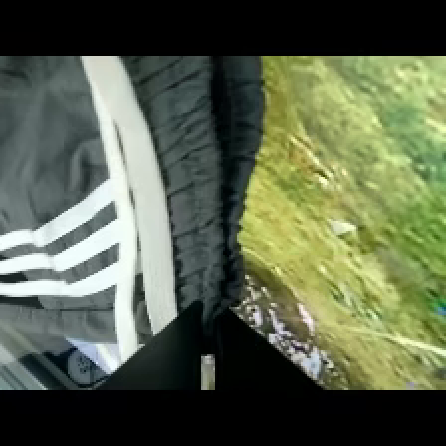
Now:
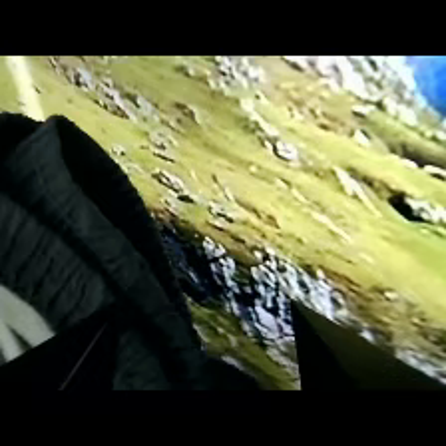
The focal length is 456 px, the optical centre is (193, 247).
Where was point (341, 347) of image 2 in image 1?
on the gripper
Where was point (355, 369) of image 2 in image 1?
on the gripper
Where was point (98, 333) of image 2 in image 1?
on the gripper
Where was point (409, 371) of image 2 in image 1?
on the gripper
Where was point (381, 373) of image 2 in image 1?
on the gripper
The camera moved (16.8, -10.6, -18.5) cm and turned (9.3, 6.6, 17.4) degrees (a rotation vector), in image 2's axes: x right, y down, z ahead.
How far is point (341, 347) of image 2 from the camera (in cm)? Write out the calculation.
Same point in image 1: it moves with the camera, so can't triangulate
Estimated depth ≈ 11.6 cm
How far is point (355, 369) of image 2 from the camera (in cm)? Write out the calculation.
Same point in image 1: it moves with the camera, so can't triangulate
Estimated depth ≈ 10.4 cm
